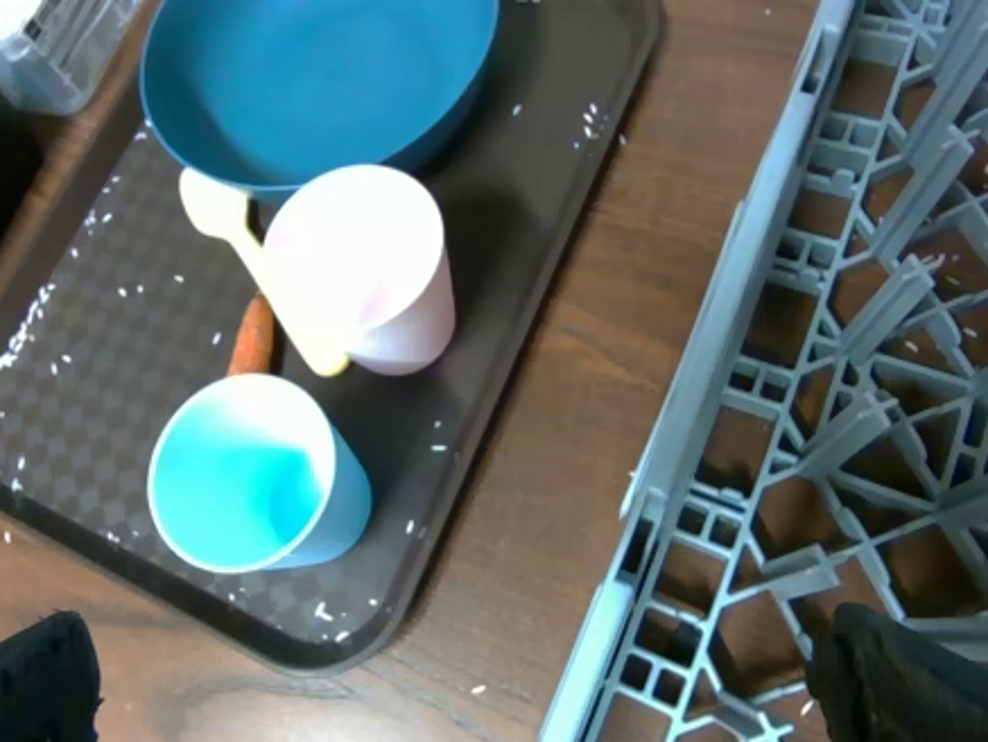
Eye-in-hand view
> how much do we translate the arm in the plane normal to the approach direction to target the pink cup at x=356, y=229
left: 4.1 centimetres and up: 0.5 centimetres
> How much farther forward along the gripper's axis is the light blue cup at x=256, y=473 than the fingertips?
22.2 centimetres
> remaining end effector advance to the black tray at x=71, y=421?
28.7 centimetres
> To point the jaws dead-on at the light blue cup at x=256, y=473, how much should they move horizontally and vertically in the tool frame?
left: 8.7 centimetres and down: 9.9 centimetres
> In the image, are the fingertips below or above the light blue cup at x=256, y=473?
below
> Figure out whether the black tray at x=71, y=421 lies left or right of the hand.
left
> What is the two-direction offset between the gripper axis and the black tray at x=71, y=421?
left: 20.6 centimetres and down: 10.4 centimetres
